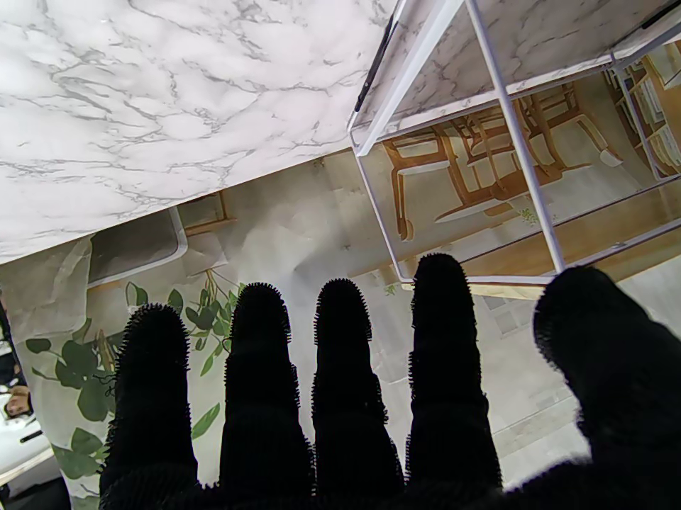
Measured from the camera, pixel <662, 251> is 18.5 centimeters away.
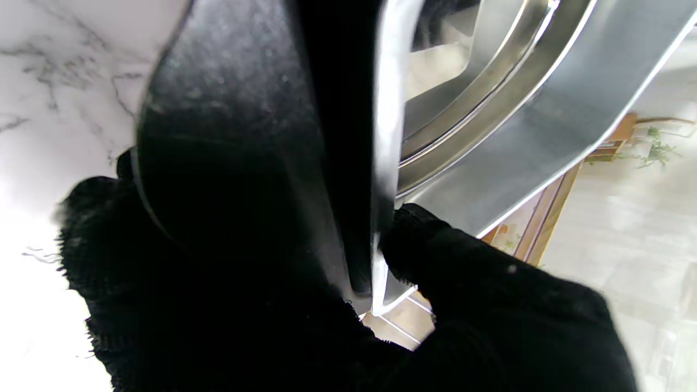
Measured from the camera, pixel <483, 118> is 20.0 centimeters away.
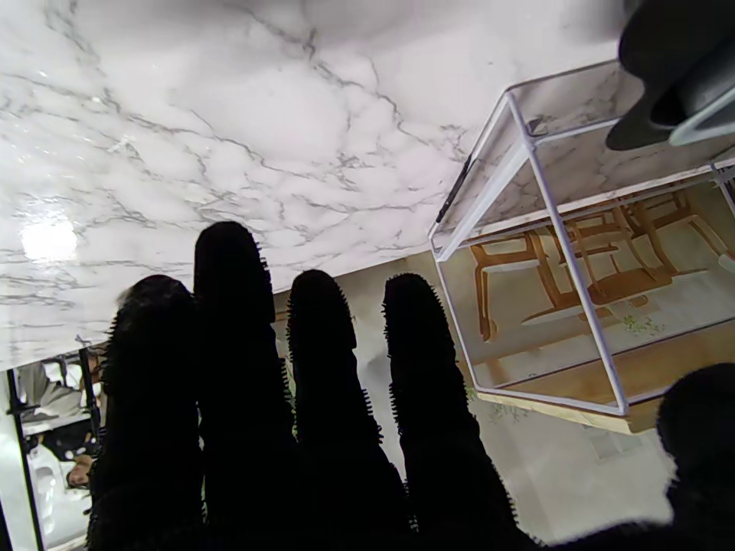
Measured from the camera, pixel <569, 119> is 28.3 centimeters away.
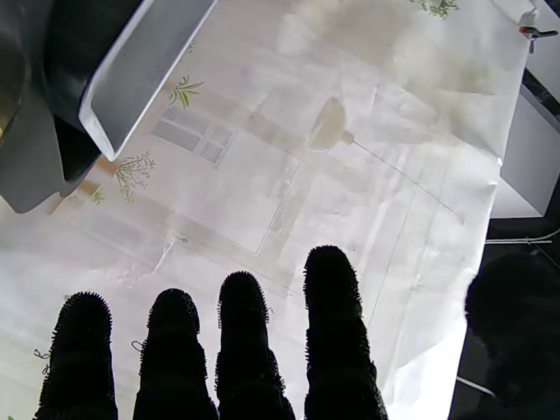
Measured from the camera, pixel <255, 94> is 76.5 centimeters away.
